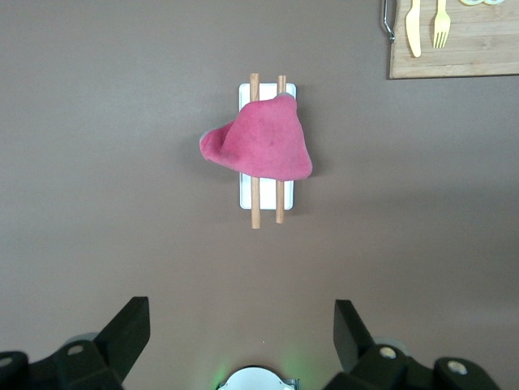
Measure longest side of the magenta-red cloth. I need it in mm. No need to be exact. 159 mm
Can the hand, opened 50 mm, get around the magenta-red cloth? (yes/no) No
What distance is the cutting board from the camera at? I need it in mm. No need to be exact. 549 mm
